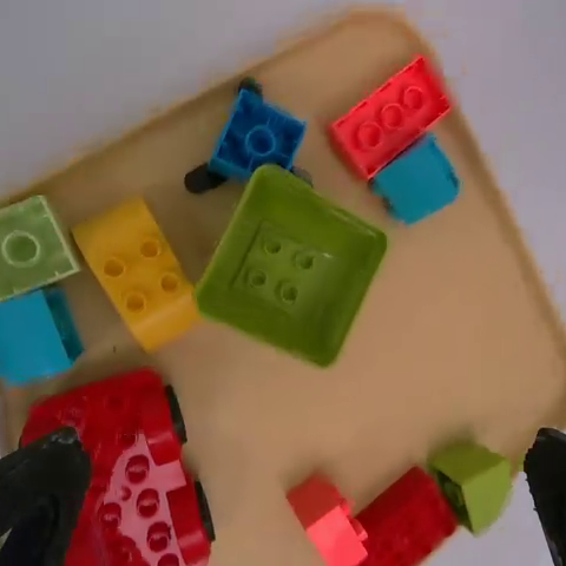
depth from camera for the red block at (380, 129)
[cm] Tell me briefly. Roughly 23.1 centimetres.
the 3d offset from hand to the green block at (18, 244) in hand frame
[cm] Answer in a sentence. The green block at (18, 244) is 11.3 centimetres to the left, 0.8 centimetres up and 10.0 centimetres forward.
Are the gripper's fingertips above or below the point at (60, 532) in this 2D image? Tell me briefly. In the 2D image, the gripper's fingertips are above the point at (60, 532).
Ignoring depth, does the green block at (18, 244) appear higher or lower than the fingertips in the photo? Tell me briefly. In the photo, the green block at (18, 244) appears higher than the fingertips.
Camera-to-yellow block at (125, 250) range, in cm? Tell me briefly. The yellow block at (125, 250) sits about 19.2 centimetres away.
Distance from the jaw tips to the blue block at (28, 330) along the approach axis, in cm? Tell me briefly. Approx. 8.0 centimetres.
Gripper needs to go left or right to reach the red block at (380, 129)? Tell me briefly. Hmm, right.
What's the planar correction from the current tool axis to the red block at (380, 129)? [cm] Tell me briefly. Shift 3.9 centimetres to the right and 4.2 centimetres up.
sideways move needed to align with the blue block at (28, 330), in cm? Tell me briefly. It comes to 10.5 centimetres to the left.
